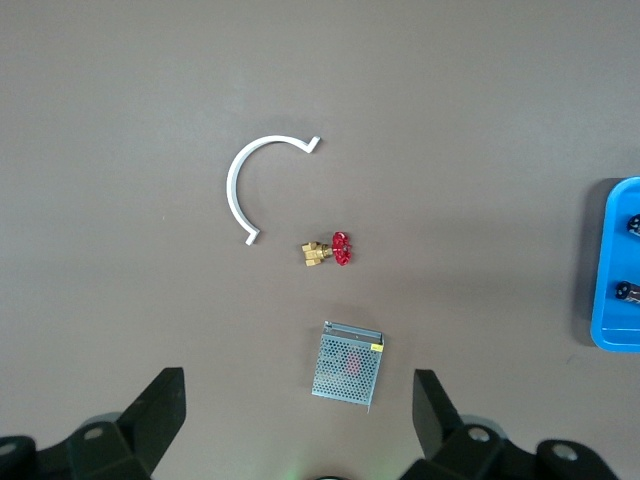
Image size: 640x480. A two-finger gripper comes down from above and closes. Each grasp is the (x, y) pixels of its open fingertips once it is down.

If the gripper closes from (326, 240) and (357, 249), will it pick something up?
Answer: Yes

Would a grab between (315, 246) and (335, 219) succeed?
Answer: No

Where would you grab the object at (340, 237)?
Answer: [[327, 246], [355, 245]]

